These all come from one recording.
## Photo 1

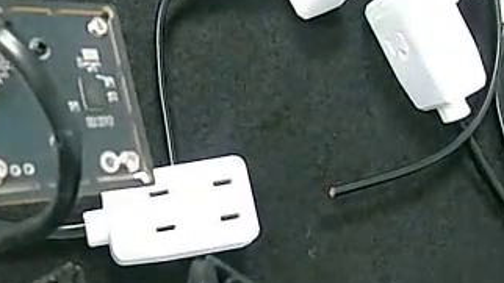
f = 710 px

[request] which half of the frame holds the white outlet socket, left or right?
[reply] left
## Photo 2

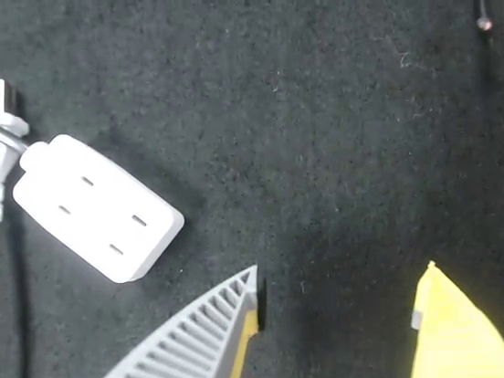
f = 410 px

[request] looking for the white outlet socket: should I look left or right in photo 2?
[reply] left
